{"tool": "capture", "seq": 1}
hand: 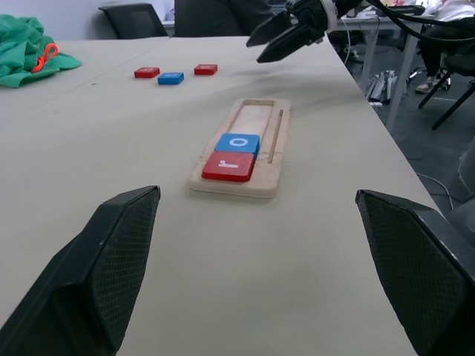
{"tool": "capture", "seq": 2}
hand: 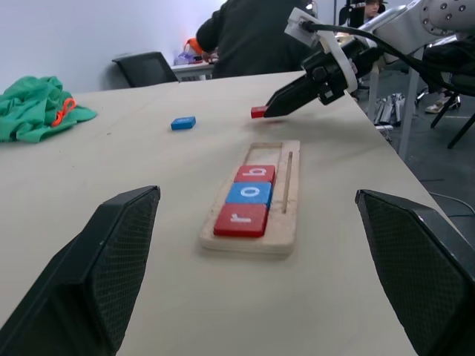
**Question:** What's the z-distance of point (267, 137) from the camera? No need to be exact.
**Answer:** 35 centimetres.

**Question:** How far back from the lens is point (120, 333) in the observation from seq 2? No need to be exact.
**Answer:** 7 centimetres.

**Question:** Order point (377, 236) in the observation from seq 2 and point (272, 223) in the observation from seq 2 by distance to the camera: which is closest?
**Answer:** Point (377, 236) in the observation from seq 2.

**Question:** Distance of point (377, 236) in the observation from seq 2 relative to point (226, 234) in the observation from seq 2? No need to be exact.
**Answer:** 11 centimetres.

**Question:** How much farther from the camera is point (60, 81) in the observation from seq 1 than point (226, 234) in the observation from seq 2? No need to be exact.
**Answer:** 29 centimetres.

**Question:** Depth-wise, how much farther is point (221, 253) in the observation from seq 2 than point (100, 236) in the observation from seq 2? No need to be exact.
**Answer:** 12 centimetres.

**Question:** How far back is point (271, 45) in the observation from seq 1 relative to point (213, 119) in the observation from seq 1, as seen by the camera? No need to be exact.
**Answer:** 6 centimetres.

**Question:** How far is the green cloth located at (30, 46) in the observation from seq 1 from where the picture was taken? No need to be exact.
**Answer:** 43 centimetres.

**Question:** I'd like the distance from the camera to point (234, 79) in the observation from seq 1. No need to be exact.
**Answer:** 40 centimetres.

